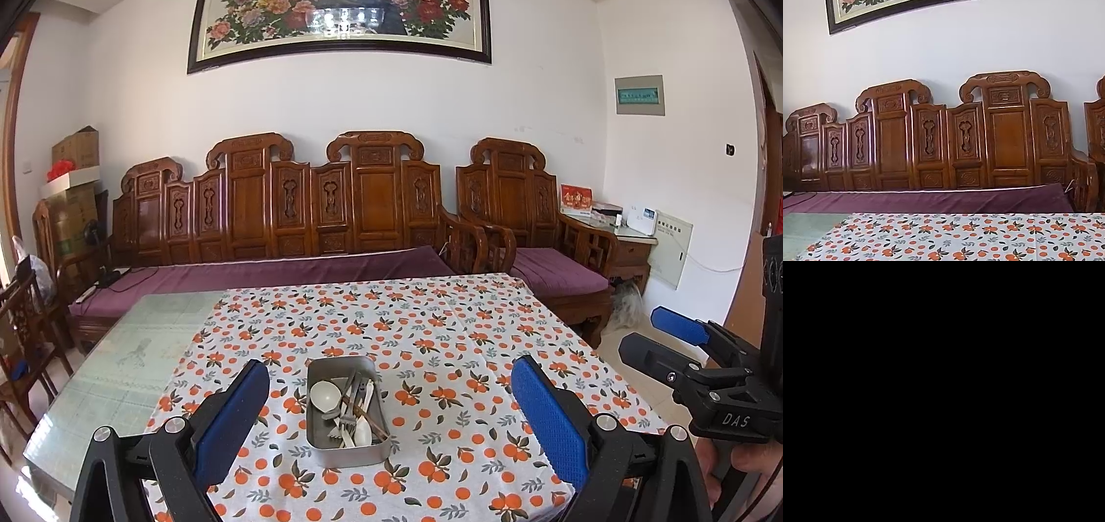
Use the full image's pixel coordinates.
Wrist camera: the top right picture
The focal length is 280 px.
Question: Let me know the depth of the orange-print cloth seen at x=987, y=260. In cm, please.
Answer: Its depth is about 63.7 cm.

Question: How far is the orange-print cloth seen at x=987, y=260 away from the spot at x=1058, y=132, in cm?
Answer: Roughly 104.7 cm in a straight line.

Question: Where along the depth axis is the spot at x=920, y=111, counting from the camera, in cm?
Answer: Roughly 172.4 cm from the viewpoint.

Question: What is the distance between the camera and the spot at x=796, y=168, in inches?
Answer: Approximately 78.3 in.

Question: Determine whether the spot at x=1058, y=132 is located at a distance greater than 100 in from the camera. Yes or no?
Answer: no

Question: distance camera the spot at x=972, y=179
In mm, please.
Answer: Around 1579 mm.

